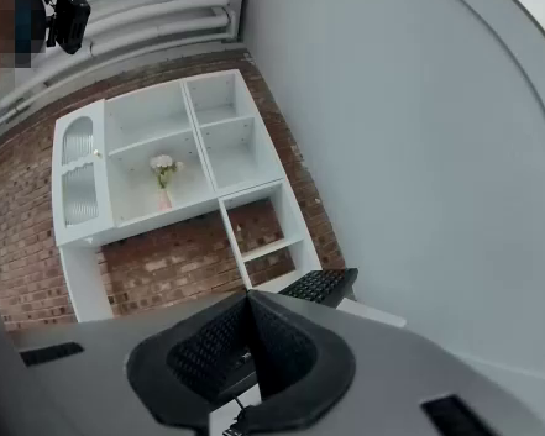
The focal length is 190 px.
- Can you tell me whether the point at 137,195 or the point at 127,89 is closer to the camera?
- The point at 137,195 is nearer.
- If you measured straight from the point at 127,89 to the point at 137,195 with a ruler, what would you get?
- Looks like 36.9 inches.
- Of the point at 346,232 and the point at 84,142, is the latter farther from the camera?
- no
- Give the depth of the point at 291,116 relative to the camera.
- It's 45.0 inches away.
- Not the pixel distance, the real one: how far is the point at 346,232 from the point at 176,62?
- Approximately 70.5 inches.
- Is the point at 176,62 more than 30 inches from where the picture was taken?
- yes
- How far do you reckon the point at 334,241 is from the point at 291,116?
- Roughly 33.6 inches.
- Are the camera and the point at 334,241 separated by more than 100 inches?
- no
